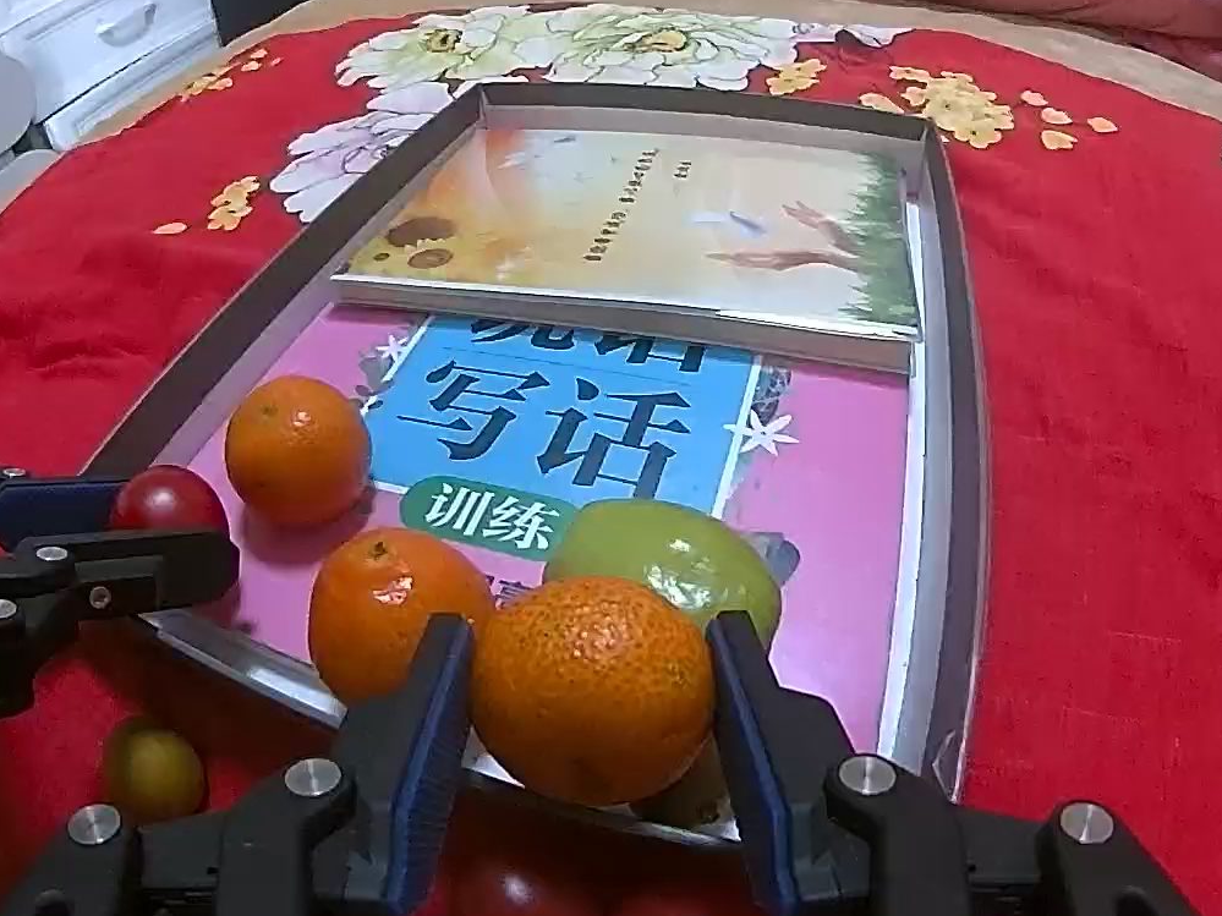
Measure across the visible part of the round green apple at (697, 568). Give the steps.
Physical span ≈ 4.5 cm
Edges: (566, 528), (779, 593)
Apparent span = √((779 - 566)² + (593 - 528)²) = 223 px
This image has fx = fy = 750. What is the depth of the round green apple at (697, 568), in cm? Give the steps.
Distance from the camera = focal length × physical span / apparent span = 750 × 4.5 / 223 = 15.1 cm
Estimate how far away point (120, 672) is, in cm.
17.1
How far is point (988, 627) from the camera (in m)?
0.156
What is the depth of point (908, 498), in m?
0.187
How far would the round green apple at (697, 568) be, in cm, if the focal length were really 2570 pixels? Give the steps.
Distance from the camera = focal length × physical span / apparent span = 2570 × 4.5 / 223 = 51.9 cm
